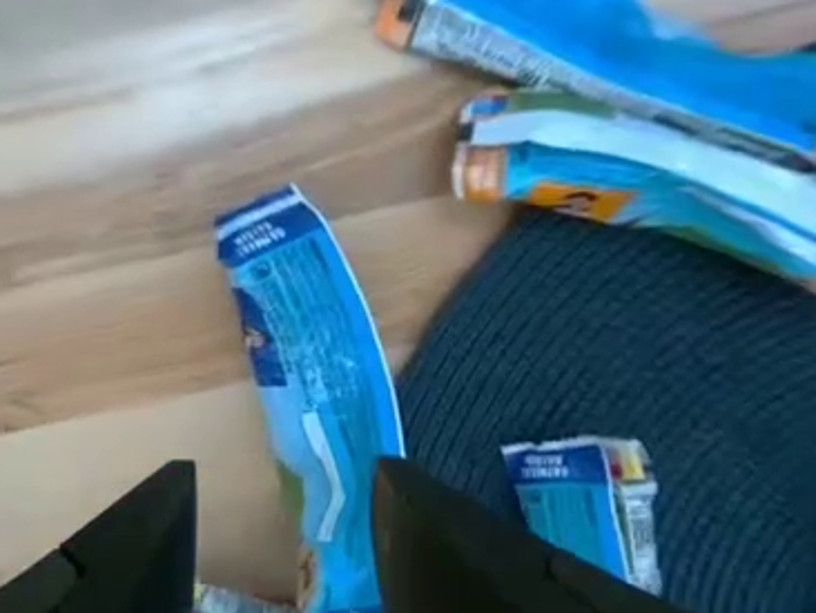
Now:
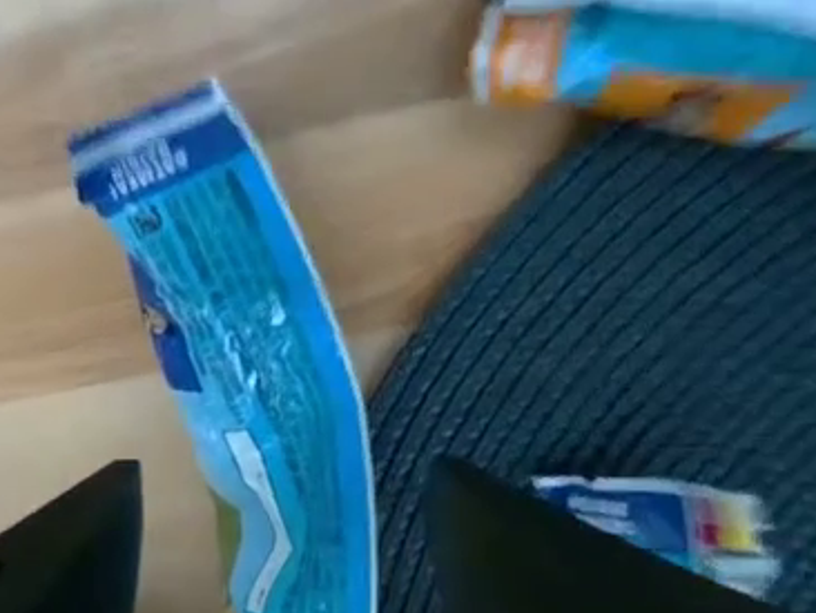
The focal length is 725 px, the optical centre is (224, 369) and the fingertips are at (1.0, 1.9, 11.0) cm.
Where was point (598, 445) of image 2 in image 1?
[542, 421]
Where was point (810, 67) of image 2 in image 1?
[641, 180]
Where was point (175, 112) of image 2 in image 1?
[272, 203]
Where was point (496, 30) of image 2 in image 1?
[465, 155]
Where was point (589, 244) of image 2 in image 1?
[525, 287]
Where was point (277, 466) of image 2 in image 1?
[336, 439]
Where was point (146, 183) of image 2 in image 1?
[260, 246]
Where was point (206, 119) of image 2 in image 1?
[291, 207]
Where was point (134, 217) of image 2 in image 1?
[253, 267]
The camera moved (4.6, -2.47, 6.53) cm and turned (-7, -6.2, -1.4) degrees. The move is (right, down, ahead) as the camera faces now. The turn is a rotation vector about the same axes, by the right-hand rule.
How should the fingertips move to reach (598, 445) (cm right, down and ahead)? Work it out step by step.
In image 1: (542, 421)
Lens distortion: small
Without the rotation = (542, 421) rotated by (7, 6.2, 1.4) degrees = (640, 342)
Shift in y = 342 - 445 = -103 px
Pixels from centre = 342 - 369 = -27 px
Depth = (focal length * move down - pixels from centre * move ahead) / shift = (725 * (-2.47) - (-27) * 6.53) / (-103) = (-1790.75 - (-176.31)) / (-103) = -1614.44 / (-103) = 15.7 cm
Right of the camera = (x - centre x) * depth / focal length = (598 - 224) * 15.7 / 725 = 8.1 cm
Down from the camera = (y - centre y) * depth / focal length = (445 - 369) * 15.7 / 725 = 1.6 cm
From the fingertips = (right, down, depth) - fingertips = (8.1, 1.6, 15.7) - (1.0, 1.9, 11.0) = (7.1, -0.3, 4.7) cm
If I closed now, would that point be between the fingertips? no
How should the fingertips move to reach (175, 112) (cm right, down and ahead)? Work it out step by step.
In image 1: (272, 203)
Lens distortion: small
Without the rotation = (272, 203) rotated by (7, 6.2, 1.4) degrees = (360, 106)
Shift in x = 360 - 175 = 185 px
Pixels from centre = 360 - 224 = 136 px
Depth = (focal length * move right - pixels from centre * move ahead) / shift = (725 * 4.6 - 136 * 6.53) / 185 = (3335 - 888.08) / 185 = 2446.92 / 185 = 13.2 cm
Right of the camera = (x - centre x) * depth / focal length = (175 - 224) * 13.2 / 725 = -0.9 cm
Down from the camera = (y - centre y) * depth / focal length = (112 - 369) * 13.2 / 725 = -4.7 cm
From the fingertips = (right, down, depth) - fingertips = (-0.9, -4.7, 13.2) - (1.0, 1.9, 11.0) = (-1.9, -6.6, 2.2) cm
If I closed now, would that point be between the fingertips? no
